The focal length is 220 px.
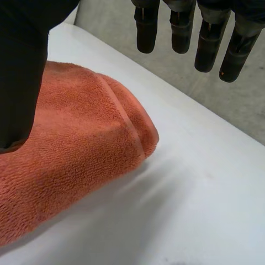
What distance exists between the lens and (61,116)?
8.47 inches

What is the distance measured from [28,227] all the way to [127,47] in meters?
0.732

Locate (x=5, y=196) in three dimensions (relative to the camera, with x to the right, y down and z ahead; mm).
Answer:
(-86, 43, 148)

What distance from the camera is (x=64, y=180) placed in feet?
0.578

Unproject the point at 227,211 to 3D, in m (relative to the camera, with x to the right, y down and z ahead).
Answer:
(0.124, 0.103, 0.280)

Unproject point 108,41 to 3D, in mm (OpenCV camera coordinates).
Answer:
(-93, -348, 824)

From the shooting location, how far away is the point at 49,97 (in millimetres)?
226

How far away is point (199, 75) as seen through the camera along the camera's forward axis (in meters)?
0.655

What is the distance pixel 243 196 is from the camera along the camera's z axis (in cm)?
32.3

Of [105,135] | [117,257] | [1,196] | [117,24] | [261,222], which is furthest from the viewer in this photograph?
[117,24]

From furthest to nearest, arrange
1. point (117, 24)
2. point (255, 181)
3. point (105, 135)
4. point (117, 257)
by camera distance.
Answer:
1. point (117, 24)
2. point (255, 181)
3. point (105, 135)
4. point (117, 257)

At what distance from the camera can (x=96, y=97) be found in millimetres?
243

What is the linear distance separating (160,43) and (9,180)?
26.13 inches

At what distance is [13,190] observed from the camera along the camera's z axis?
152 millimetres

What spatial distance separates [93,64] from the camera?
1.792 ft

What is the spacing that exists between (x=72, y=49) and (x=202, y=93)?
395 mm

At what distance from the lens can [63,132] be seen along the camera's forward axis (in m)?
0.200

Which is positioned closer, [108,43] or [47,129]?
[47,129]

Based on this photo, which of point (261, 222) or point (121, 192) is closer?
point (121, 192)

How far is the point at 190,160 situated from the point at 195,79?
391 mm

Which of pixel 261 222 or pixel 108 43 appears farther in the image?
pixel 108 43

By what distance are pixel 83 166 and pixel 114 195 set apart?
5.7cm

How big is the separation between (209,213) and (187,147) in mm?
140
